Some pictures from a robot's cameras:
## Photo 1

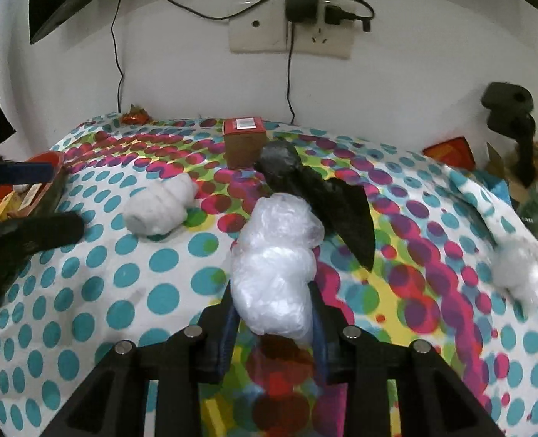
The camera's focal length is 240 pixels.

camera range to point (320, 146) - 29.5 centimeters
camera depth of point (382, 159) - 27.6 centimeters
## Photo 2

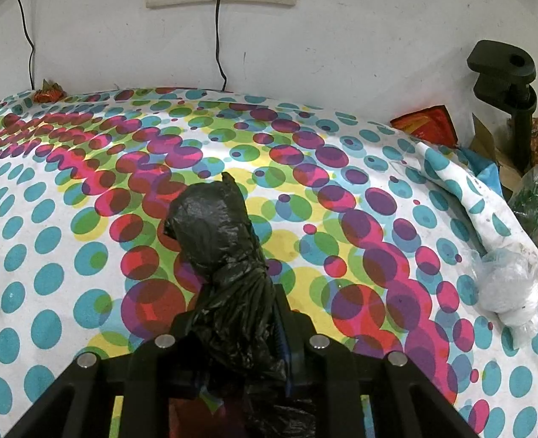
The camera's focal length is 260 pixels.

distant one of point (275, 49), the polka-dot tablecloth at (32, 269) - point (275, 49)
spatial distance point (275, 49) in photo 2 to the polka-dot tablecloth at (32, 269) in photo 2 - 30.2 centimeters
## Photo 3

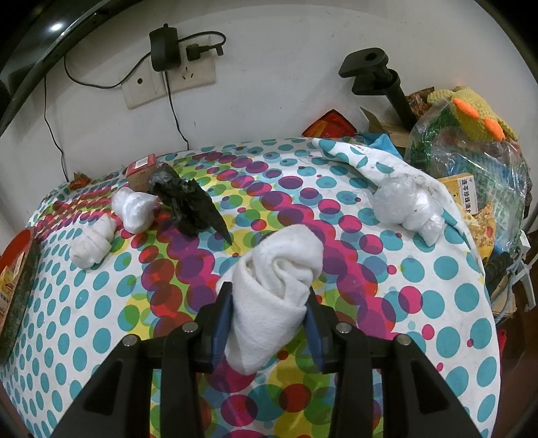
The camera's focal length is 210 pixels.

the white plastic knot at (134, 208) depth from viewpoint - 17.4 centimeters
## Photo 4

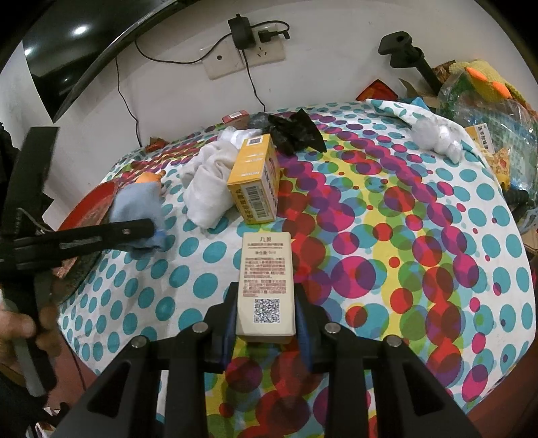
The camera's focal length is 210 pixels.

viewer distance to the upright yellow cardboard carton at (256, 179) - 15.8 centimeters
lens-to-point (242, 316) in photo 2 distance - 9.2 centimeters
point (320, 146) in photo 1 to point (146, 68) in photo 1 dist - 35.2 centimeters
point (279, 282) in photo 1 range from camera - 9.7 centimeters
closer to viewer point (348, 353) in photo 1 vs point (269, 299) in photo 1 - point (348, 353) in photo 1
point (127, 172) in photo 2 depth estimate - 18.4 centimeters
